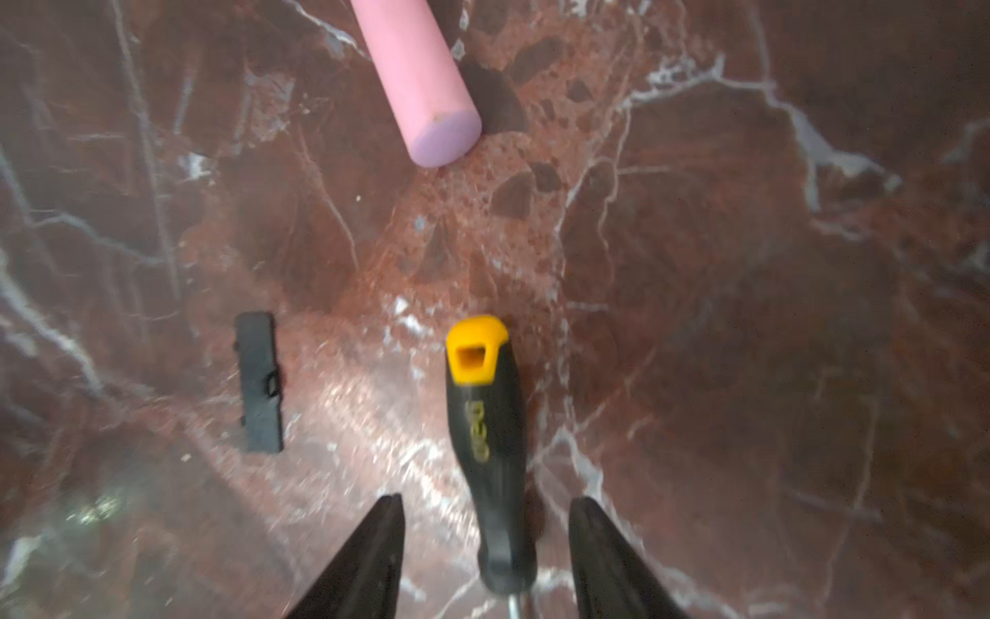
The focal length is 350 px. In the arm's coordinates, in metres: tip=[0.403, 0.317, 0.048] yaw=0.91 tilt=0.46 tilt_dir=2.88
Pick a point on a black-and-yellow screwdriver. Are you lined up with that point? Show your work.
Black-and-yellow screwdriver: at (484, 418)
Spot straight below the gripper: (494, 483)
Error right in the picture ≈ -0.003 m
Error up in the picture ≈ 0.020 m
Picture right, in the arm's axes = (cos(yaw), sin(yaw)) = (cos(0.91), sin(0.91)) = (0.614, 0.790)
Picture up, in the arm's axes = (-sin(yaw), cos(yaw)) = (-0.790, 0.614)
Move = error right × picture right + error up × picture up = -0.003 × (0.614, 0.790) + 0.020 × (-0.790, 0.614) = (-0.018, 0.010) m
Goal = tip + move = (0.403, 0.317) + (-0.018, 0.010) = (0.385, 0.327) m
Length of the move = √((-0.018)² + 0.010²) = 0.021 m
Lined up (within 0.02 m)? 0.021 ≥ 0.02, so no
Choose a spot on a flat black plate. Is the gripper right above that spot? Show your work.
Flat black plate: at (258, 384)
Spot straight below the gripper: (494, 483)
Error right in the picture ≈ -0.107 m
Error up in the picture ≈ 0.018 m
Picture right, in the arm's axes = (cos(yaw), sin(yaw)) = (cos(0.91), sin(0.91)) = (0.614, 0.790)
Picture up, in the arm's axes = (-sin(yaw), cos(yaw)) = (-0.790, 0.614)
Move = error right × picture right + error up × picture up = -0.107 × (0.614, 0.790) + 0.018 × (-0.790, 0.614) = (-0.080, -0.073) m
Goal = tip + move = (0.403, 0.317) + (-0.080, -0.073) = (0.323, 0.244) m
Length of the move = √((-0.080)² + (-0.073)²) = 0.108 m
Lined up (within 0.02 m)? 0.108 ≥ 0.02, so no
